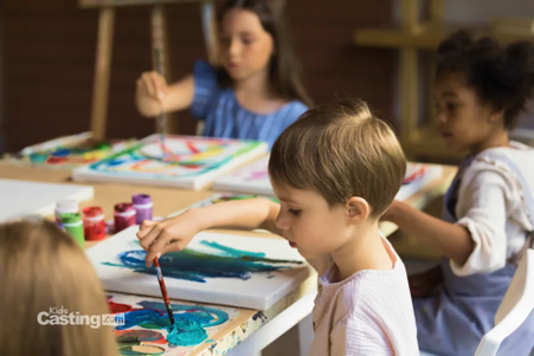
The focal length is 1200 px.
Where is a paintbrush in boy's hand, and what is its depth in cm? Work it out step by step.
Location: (163, 291)
Edges: (155, 257), (173, 325)
Span in pixels = sqrt((173 - 155)^2 + (325 - 257)^2) = 70 px
True span: about 10.8 cm
Depth = focal length * true span / span in pixels = 1200 * 10.8 / 70 = 185.1 cm
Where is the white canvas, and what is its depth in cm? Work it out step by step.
Location: (212, 266)
Edges: (91, 261), (309, 273)
Span in pixels = sqrt((309 - 91)^2 + (273 - 261)^2) = 218 px
True span: about 35.6 cm
Depth = focal length * true span / span in pixels = 1200 * 35.6 / 218 = 196.0 cm
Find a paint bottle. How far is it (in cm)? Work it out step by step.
Location: (94, 224)
Edges: (91, 207), (96, 240)
Span in pixels = sqrt((96 - 91)^2 + (240 - 207)^2) = 33 px
True span: about 6.0 cm
Depth = focal length * true span / span in pixels = 1200 * 6.0 / 33 = 218.2 cm
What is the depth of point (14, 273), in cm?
143.0
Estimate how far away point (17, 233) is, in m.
1.453
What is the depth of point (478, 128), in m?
2.409
